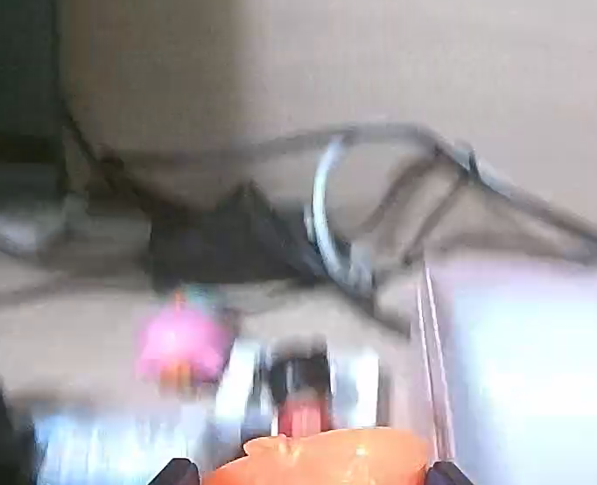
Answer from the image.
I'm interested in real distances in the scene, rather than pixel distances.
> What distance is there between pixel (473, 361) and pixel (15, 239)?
32.3 centimeters
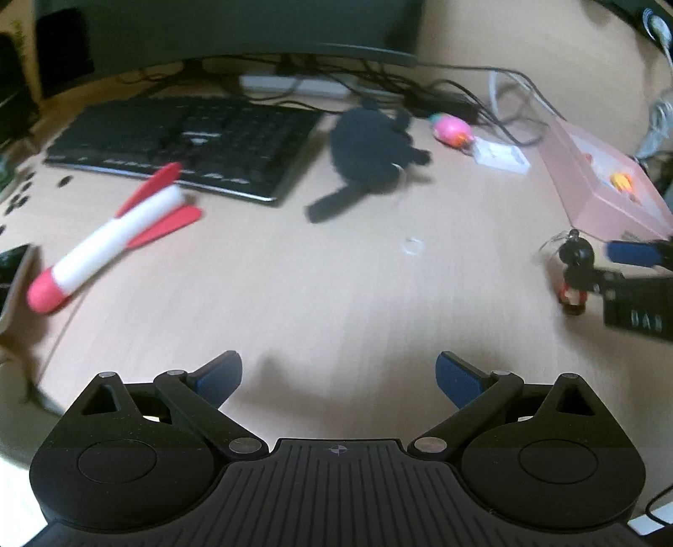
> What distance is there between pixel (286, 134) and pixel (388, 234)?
13.4 centimeters
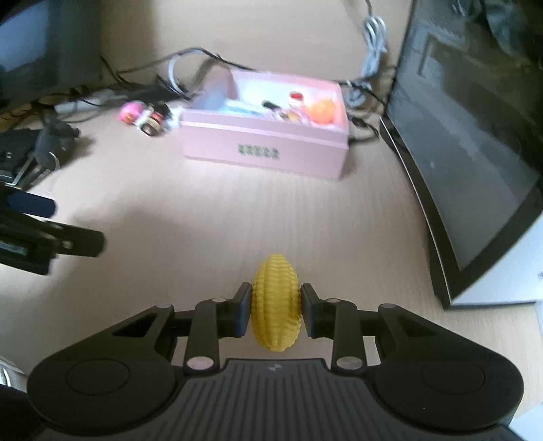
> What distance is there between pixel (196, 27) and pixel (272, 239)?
45.7 centimeters
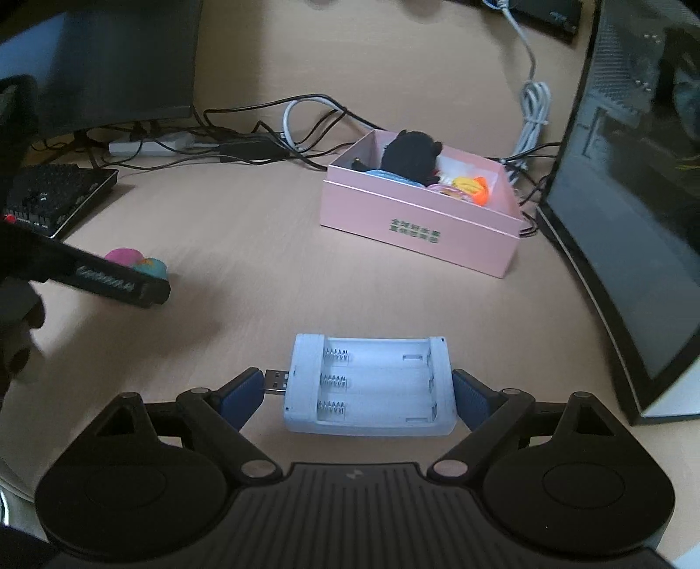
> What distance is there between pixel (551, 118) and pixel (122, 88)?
66.9 centimeters
